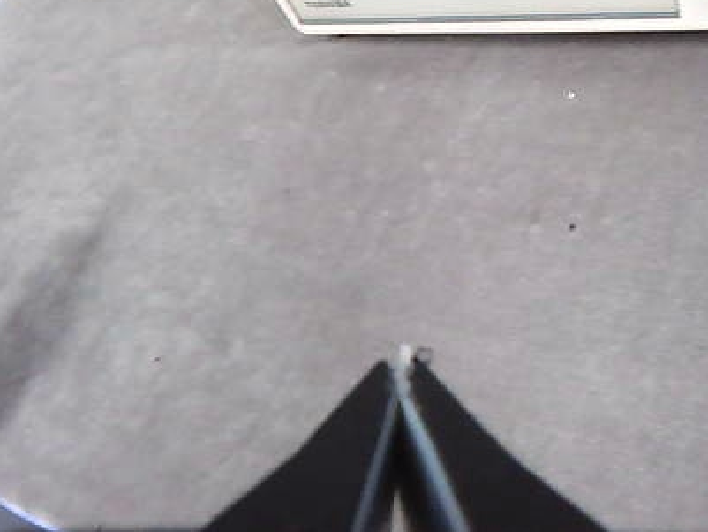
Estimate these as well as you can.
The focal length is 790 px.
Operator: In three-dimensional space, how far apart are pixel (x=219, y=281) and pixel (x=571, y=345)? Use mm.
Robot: Approx. 252 mm.
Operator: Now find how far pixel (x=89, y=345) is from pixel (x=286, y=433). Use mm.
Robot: Approx. 189 mm.
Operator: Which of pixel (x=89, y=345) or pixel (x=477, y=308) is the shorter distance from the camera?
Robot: Pixel (x=477, y=308).
